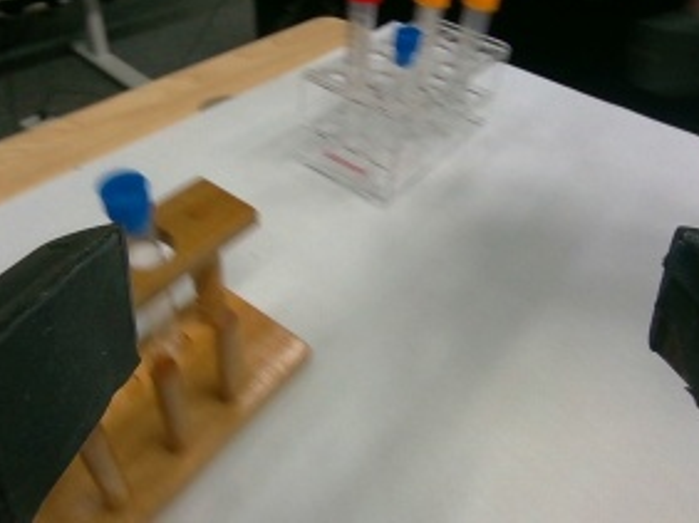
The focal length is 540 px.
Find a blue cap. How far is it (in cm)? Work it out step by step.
Pixel: (125, 184)
Opposite edges: (119, 171), (135, 233)
Apparent size = √((135 - 119)² + (233 - 171)²) = 64 px
True size ≈ 2.2 cm
Depth = focal length · true size / apparent size = 540 · 2.2 / 64 = 18.6 cm
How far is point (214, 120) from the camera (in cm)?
43.7
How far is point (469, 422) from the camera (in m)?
0.260
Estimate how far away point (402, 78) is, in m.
0.371
